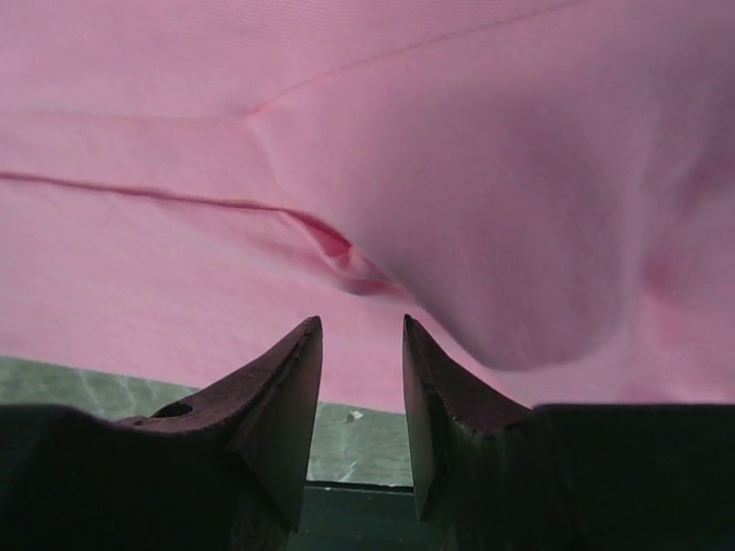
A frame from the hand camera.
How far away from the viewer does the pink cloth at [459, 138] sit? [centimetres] 12 cm
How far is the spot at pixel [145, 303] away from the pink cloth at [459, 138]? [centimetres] 16 cm
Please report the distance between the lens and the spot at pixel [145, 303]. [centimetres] 21 cm
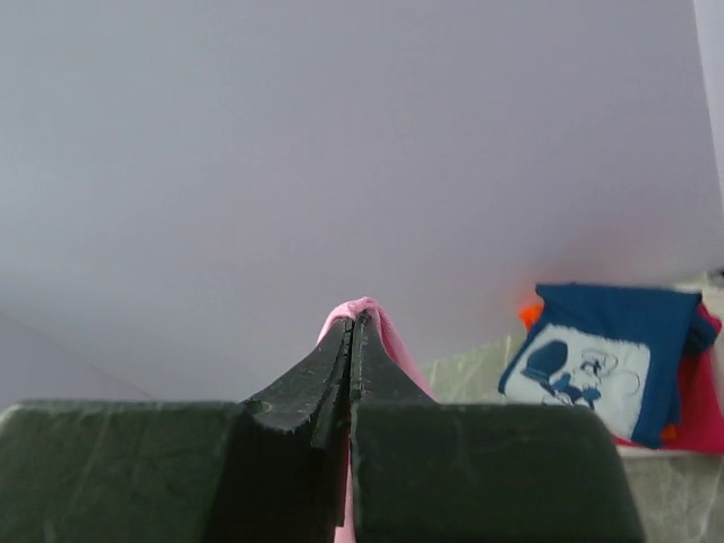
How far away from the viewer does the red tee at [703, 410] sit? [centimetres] 53 cm
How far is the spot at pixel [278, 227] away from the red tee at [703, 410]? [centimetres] 62 cm
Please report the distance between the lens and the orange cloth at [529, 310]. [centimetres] 76 cm
